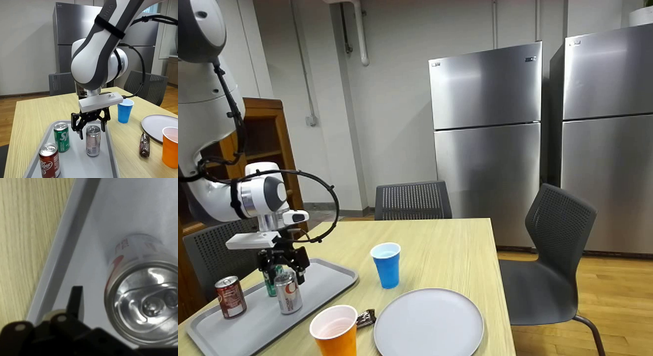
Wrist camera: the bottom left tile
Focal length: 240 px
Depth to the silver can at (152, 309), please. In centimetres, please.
13.8

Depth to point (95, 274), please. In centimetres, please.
23.9

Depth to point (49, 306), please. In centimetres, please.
24.8

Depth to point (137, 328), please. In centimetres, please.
14.3

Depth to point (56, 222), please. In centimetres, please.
23.4

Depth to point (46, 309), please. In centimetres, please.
24.8

